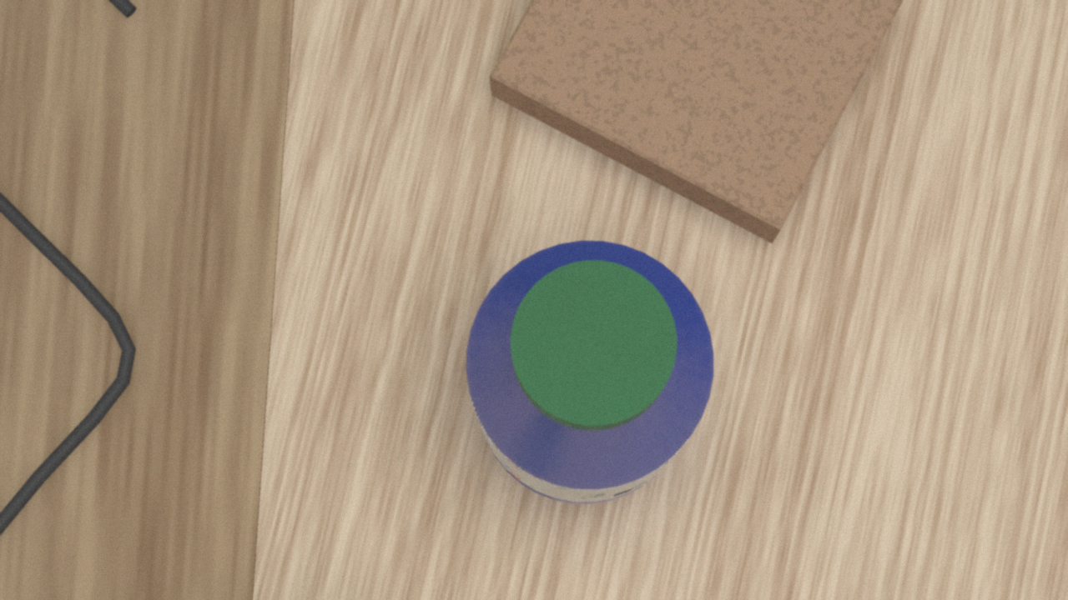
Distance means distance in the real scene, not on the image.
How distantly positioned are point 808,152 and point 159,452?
0.163m

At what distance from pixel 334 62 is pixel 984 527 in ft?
0.608

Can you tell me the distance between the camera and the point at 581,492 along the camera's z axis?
0.484m

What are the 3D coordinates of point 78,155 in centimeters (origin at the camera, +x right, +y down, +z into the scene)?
(-10.6, -3.4, 55.0)

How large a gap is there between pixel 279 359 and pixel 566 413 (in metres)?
0.139

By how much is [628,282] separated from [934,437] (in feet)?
0.468

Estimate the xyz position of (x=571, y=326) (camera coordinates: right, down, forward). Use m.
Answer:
(0.007, 0.005, 0.425)

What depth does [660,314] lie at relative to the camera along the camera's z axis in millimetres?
426

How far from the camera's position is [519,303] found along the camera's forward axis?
44.7 cm

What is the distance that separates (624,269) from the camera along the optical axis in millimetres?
427

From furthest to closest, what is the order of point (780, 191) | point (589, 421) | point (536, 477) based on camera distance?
point (780, 191) > point (536, 477) > point (589, 421)

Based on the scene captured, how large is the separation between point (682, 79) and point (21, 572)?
0.187 metres

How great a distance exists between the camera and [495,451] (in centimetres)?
50.2

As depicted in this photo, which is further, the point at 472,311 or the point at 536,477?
the point at 472,311

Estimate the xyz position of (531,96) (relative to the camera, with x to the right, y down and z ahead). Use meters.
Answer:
(0.000, -0.046, 0.531)

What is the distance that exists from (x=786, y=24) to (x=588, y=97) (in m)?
0.048

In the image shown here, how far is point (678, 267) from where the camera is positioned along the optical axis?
548mm

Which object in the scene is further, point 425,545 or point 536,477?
point 425,545

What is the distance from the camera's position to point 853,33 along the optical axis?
53.2cm

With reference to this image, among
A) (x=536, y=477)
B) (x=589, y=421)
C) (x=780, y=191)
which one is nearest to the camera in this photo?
(x=589, y=421)

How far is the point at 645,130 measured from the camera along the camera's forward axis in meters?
0.530

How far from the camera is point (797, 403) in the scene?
1.785 ft
